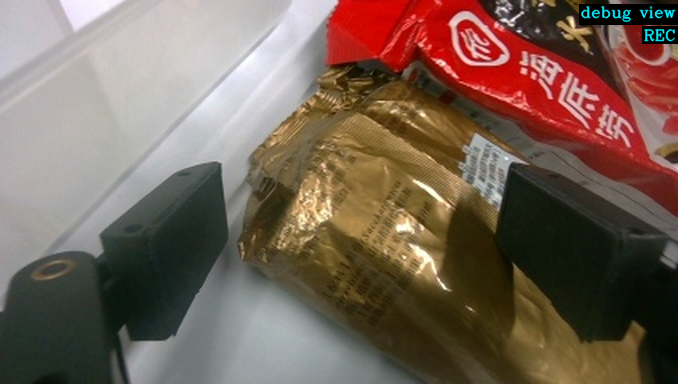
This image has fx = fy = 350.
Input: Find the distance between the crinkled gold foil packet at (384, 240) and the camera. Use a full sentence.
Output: From where the picture was taken, the crinkled gold foil packet at (384, 240) is about 8.7 cm away.
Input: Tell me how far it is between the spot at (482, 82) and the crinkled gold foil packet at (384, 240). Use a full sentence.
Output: The estimated distance from the crinkled gold foil packet at (384, 240) to the spot at (482, 82) is 7.3 cm.
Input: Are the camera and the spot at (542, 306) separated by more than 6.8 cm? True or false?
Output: True
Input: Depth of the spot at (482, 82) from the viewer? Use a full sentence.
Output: From the lens, the spot at (482, 82) is about 12.2 cm away.
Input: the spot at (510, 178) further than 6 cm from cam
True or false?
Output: True
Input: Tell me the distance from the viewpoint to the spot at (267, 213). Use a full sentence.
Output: The range from the camera to the spot at (267, 213) is 9.2 cm.
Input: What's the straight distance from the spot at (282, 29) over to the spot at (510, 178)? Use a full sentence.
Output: In the real scene, the spot at (282, 29) and the spot at (510, 178) are separated by 12.0 cm, point to point.
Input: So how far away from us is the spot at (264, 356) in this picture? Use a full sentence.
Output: From where the picture was taken, the spot at (264, 356) is about 9.2 cm away.
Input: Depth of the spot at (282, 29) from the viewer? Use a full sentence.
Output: The spot at (282, 29) sits 15.4 cm from the camera.
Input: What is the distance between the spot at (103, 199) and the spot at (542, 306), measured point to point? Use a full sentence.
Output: The spot at (103, 199) and the spot at (542, 306) are 12.3 cm apart.
